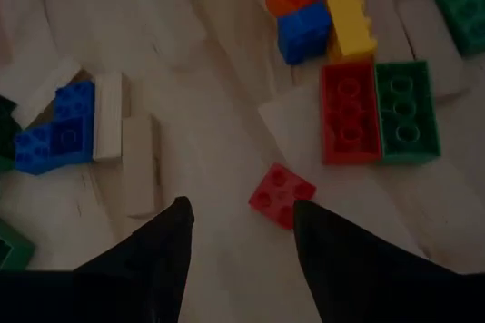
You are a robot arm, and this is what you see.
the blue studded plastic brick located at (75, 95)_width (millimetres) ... 35
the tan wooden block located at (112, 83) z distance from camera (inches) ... 9.4
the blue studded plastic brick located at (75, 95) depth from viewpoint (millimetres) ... 235
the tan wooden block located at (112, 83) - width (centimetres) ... 2.6
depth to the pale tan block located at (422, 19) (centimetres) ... 20.2
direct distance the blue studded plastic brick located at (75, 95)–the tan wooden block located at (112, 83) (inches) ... 1.2
